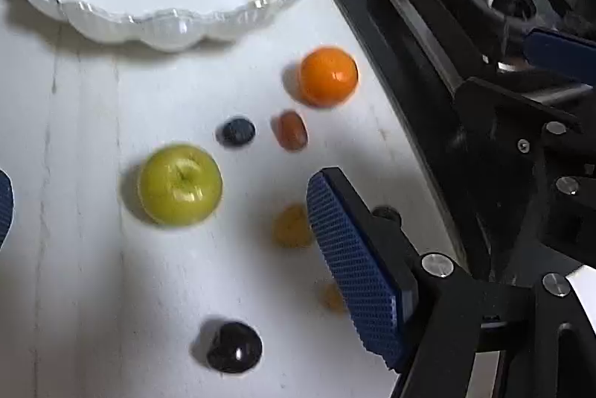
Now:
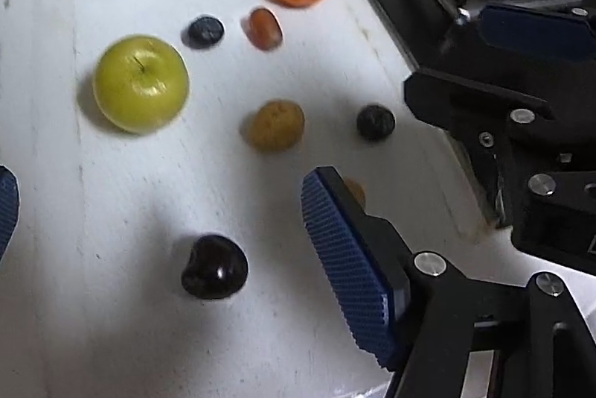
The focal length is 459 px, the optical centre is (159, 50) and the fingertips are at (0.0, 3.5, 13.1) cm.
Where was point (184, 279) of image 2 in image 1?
[208, 357]
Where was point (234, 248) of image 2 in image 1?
[252, 333]
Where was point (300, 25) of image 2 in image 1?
[324, 126]
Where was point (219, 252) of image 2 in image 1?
[239, 337]
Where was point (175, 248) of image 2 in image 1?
[202, 329]
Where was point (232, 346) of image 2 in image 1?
out of view
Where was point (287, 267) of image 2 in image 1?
[296, 348]
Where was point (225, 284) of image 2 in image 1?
[242, 362]
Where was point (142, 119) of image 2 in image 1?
[179, 219]
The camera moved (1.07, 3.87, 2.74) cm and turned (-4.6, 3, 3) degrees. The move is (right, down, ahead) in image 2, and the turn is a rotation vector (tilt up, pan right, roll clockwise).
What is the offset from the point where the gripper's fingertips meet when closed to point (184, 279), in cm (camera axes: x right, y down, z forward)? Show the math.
Same point in image 1: (208, 357)
Lens distortion: too large to triangulate
Depth ≈ 17.1 cm
Right of the camera ≈ 1.0 cm
Down from the camera ≈ 9.4 cm
From the fingertips = (right, down, depth) - fingertips = (1.0, 9.4, 17.1) - (0.0, 3.5, 13.1) = (1.0, 5.9, 4.0) cm
If I closed now, would that point be between the fingertips? no
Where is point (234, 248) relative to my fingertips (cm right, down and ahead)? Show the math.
Same point in image 1: (252, 333)
Lens distortion: too large to triangulate
Depth ≈ 17.7 cm
Right of the camera ≈ 3.1 cm
Down from the camera ≈ 8.2 cm
From the fingertips = (right, down, depth) - fingertips = (3.1, 8.2, 17.7) - (0.0, 3.5, 13.1) = (3.1, 4.7, 4.6) cm
If I closed now, would that point be between the fingertips? no
